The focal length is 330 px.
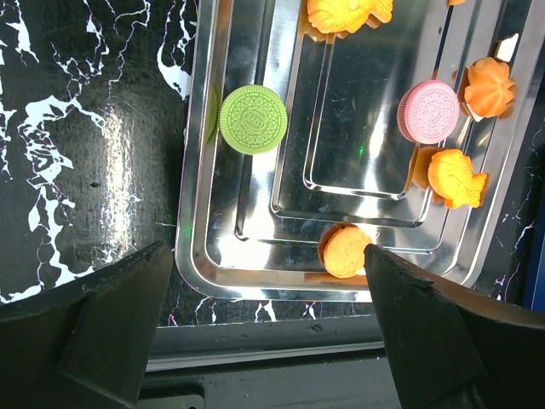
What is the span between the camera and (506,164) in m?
0.27

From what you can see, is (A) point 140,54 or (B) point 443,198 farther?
(B) point 443,198

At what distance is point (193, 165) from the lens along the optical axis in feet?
0.70

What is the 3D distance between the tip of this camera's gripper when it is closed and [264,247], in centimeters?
10.0

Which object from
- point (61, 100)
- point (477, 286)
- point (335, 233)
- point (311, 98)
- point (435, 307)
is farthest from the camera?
point (477, 286)

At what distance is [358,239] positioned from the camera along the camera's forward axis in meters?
0.26

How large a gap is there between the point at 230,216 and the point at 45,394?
17.1 centimetres

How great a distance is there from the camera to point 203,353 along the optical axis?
0.28 meters

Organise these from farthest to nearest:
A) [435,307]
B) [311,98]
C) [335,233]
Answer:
[335,233] > [311,98] > [435,307]

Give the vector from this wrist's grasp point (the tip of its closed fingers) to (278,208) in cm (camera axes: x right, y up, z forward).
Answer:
(0.5, 1.9, 9.3)

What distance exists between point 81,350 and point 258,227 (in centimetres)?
16.9

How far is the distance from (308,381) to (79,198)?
23.4 centimetres

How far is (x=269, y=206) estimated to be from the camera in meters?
0.24

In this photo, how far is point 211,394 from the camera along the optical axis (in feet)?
0.89

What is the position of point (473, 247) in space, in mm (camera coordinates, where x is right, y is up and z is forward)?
(174, -35, 286)

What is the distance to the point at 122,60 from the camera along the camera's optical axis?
0.646 ft

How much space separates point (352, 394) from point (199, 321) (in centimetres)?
16.3

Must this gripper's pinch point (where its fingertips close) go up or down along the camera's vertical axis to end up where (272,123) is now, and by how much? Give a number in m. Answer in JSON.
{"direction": "up", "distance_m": 0.074}

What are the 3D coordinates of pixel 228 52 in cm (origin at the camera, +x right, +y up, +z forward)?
(-2.8, 9.8, 20.7)

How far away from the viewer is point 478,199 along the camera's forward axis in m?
0.27

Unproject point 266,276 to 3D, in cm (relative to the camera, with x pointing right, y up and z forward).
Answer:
(-0.5, -5.2, 25.2)

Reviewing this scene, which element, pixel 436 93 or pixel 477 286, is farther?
pixel 477 286

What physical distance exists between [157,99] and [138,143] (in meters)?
0.03

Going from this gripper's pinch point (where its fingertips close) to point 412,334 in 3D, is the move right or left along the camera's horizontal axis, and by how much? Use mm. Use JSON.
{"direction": "right", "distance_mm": 45}

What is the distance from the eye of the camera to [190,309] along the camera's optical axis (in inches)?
9.72

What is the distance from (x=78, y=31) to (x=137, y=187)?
0.10 meters

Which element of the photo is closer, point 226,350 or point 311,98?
point 311,98
